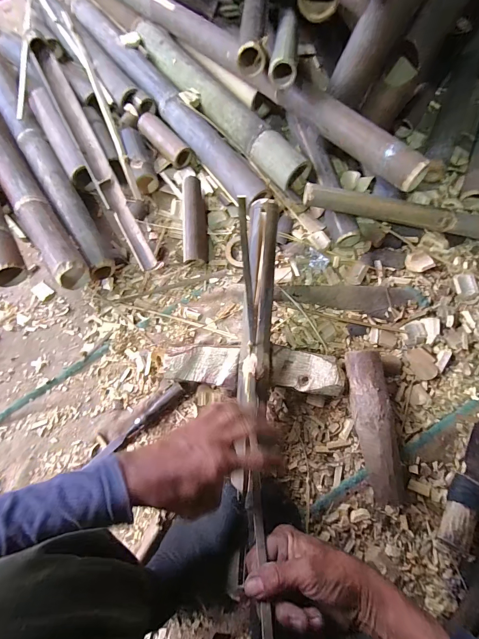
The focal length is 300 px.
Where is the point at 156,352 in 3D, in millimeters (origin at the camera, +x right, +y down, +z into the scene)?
(-167, 66, 605)

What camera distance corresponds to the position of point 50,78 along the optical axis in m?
0.712

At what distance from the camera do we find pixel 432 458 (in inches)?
20.95

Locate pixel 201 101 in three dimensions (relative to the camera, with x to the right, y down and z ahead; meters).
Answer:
(-0.089, -0.514, 0.711)

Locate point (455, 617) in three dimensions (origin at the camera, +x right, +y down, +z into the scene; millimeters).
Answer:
(338, 466, 472)

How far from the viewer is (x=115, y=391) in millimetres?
595

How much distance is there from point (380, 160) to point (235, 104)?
0.367 m

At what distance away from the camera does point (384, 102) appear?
58.0 centimetres

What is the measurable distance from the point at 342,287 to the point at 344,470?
0.347 metres

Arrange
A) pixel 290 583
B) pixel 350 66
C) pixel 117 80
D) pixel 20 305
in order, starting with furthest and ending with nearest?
pixel 117 80 → pixel 20 305 → pixel 350 66 → pixel 290 583

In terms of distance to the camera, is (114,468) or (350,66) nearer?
(114,468)

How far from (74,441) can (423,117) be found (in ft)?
3.565

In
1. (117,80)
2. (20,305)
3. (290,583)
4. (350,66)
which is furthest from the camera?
(117,80)

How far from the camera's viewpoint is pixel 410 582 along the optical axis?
0.495 meters

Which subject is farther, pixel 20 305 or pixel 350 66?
pixel 20 305

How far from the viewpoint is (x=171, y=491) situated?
314mm

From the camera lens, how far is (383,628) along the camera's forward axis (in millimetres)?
295

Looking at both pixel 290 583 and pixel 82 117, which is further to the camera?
pixel 82 117

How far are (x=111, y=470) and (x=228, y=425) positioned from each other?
0.435 ft

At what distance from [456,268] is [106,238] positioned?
76.3cm

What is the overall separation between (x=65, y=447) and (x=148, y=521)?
20.6 centimetres

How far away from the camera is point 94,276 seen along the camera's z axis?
0.604 m

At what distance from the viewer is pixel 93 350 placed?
615 mm
